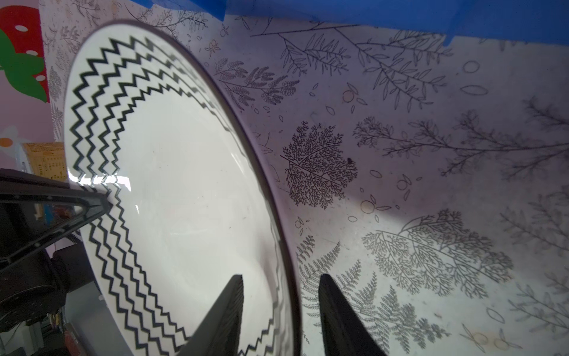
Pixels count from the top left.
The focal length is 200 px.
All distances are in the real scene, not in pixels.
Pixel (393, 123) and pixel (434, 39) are 4.4cm apart.
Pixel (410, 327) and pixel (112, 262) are 23.8cm apart.
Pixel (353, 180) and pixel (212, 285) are 12.8cm apart.
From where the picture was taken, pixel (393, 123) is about 12.5cm away.
